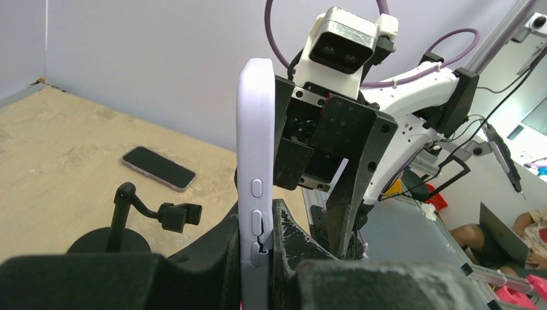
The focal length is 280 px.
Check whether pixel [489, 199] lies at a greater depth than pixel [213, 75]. Yes.
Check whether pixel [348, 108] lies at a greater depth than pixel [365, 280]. Yes.
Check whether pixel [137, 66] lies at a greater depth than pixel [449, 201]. No.
